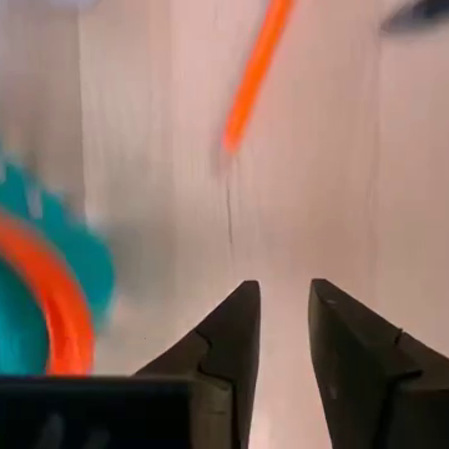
1. Which side of the black pen at pixel x=413, y=18 is its far side from the gripper, left or right, as the camera sees it?
Right
2. Turn this photo 90° to the right: does the black pen at pixel x=413, y=18 end up above or below the orange pencil at pixel x=233, y=130?
Below
